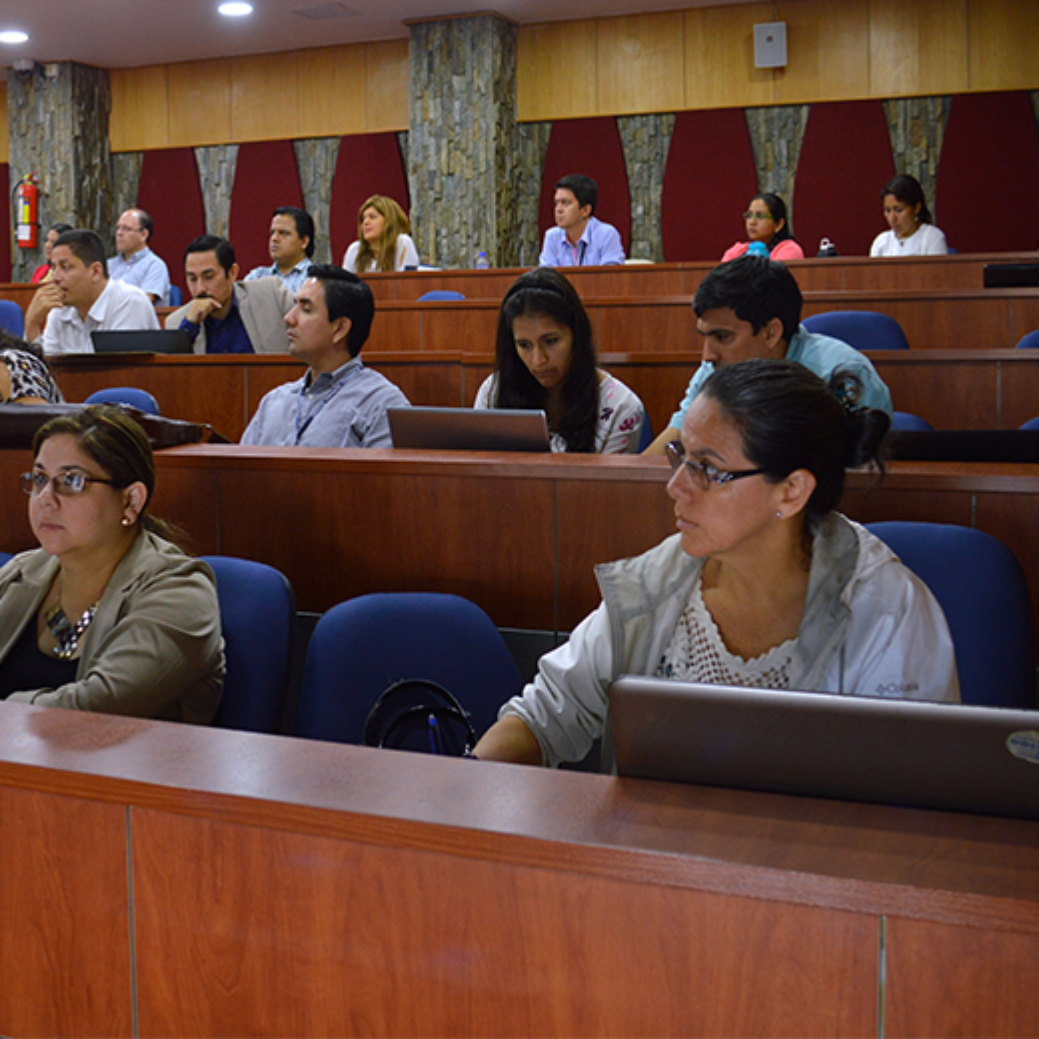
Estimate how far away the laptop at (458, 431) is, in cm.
277.7
